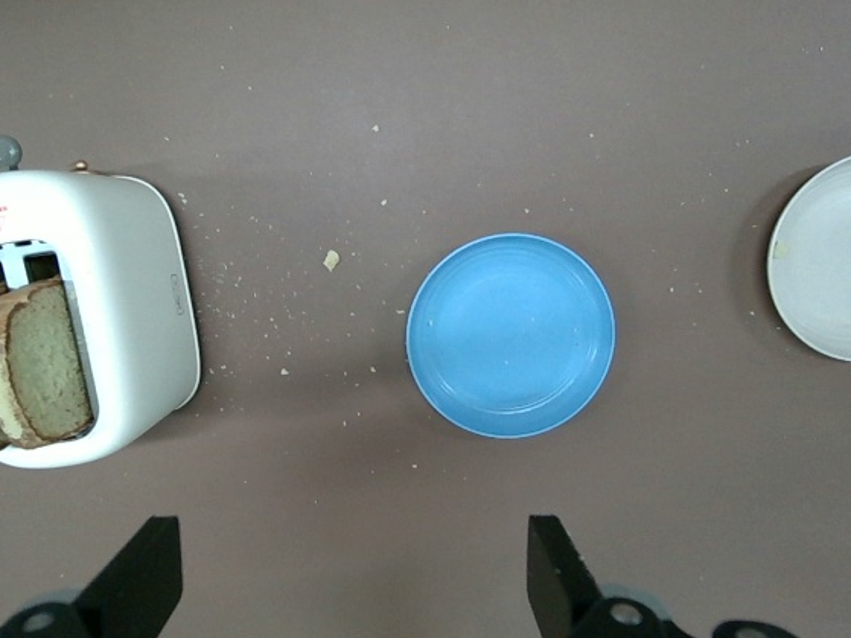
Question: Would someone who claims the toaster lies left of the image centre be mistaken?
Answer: no

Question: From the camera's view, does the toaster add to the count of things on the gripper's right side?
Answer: no

